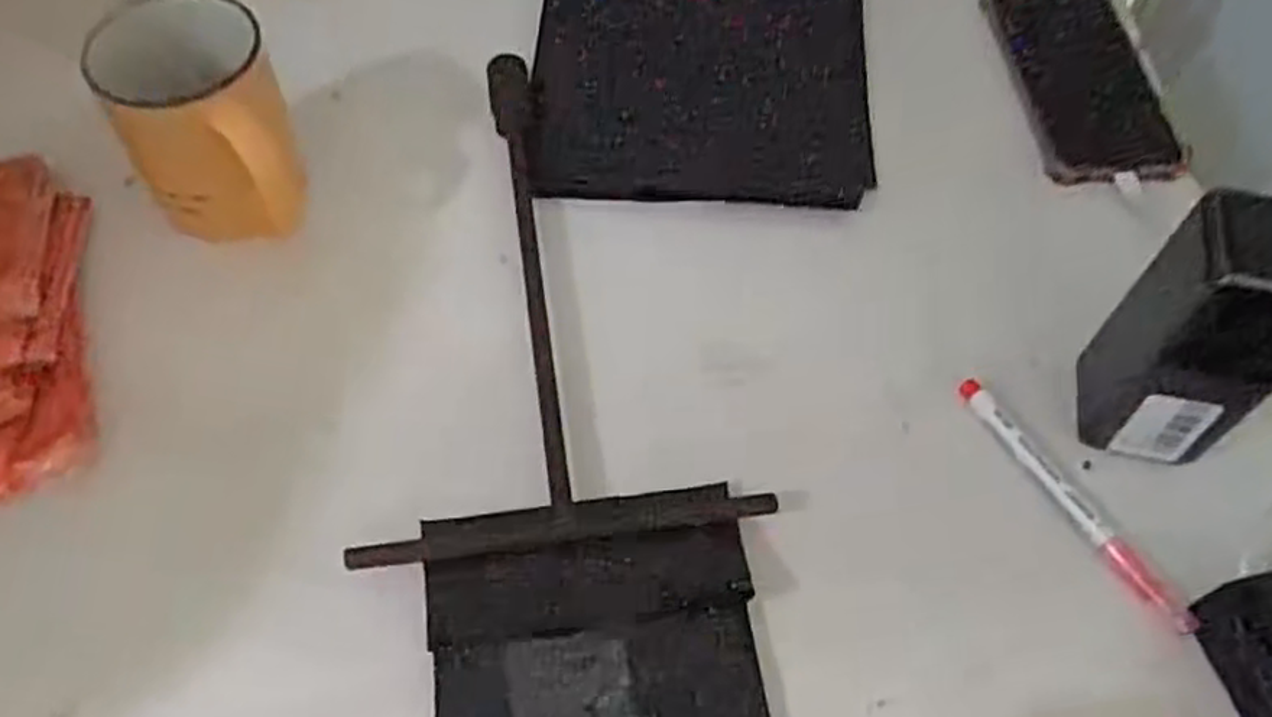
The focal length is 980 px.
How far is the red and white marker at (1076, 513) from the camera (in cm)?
44.0
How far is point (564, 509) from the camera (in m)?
0.483
